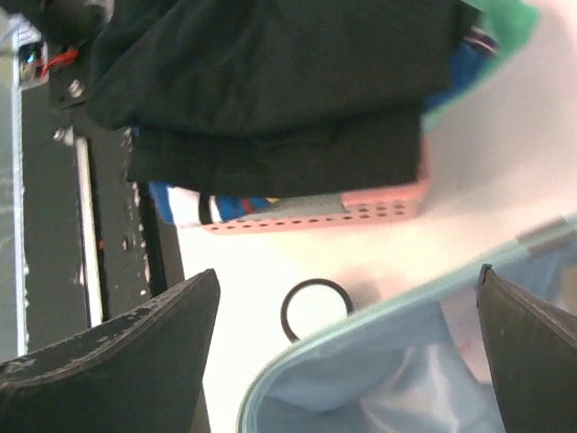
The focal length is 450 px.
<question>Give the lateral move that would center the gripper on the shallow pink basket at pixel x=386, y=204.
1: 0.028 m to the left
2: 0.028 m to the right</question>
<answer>2</answer>
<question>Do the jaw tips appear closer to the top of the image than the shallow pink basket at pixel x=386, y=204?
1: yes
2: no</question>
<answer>2</answer>
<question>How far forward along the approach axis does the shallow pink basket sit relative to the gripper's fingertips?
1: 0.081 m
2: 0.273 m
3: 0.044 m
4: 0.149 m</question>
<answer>4</answer>
